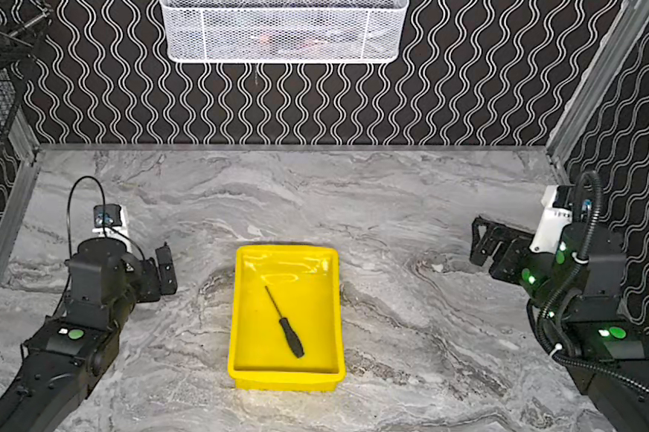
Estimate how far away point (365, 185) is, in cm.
117.0
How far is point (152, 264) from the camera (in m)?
0.76
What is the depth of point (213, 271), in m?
1.03
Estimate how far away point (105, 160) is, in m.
1.21
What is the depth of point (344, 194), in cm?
115.2
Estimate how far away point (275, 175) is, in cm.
118.9
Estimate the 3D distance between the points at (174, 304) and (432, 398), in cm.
46.2
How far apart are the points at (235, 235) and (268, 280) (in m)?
0.12
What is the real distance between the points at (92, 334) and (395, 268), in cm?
60.8
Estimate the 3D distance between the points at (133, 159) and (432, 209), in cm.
64.0
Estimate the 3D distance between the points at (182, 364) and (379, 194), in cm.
52.7
